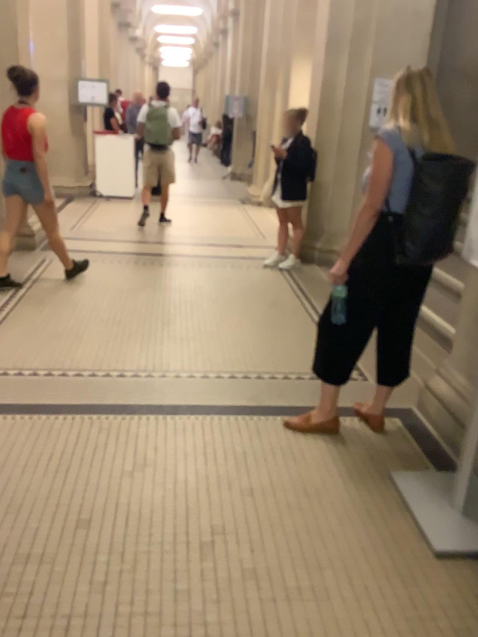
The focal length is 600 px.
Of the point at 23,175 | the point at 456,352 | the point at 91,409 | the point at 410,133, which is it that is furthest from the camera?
the point at 23,175

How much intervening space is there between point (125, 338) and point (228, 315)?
0.86 meters

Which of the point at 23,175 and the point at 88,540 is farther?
the point at 23,175

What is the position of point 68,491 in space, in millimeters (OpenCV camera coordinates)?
(-662, 675, 2326)

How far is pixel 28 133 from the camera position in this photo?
452cm

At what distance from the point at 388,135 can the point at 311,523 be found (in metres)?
1.61

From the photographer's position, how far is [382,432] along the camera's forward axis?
2946 millimetres

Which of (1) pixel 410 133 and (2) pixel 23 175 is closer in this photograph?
(1) pixel 410 133

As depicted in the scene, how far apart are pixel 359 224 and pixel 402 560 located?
4.48 feet

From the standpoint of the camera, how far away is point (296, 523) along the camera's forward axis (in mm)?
2243

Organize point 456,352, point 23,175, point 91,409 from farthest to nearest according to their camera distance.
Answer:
point 23,175
point 456,352
point 91,409

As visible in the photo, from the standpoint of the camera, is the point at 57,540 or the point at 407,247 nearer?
the point at 57,540

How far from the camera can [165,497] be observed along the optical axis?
92.2 inches

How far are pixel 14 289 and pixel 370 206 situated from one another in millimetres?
3106

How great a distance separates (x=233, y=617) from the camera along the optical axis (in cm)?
181

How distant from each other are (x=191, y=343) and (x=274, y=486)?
156 cm

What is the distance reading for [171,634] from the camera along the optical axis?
173 cm

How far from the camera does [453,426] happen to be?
279 centimetres

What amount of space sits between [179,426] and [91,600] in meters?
1.13

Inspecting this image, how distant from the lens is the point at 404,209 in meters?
2.55

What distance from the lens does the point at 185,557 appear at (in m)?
2.03

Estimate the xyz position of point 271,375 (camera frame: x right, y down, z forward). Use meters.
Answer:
(0.19, 0.33, 3.49)

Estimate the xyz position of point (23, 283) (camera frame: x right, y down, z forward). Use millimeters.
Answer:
(-1741, -278, 4806)
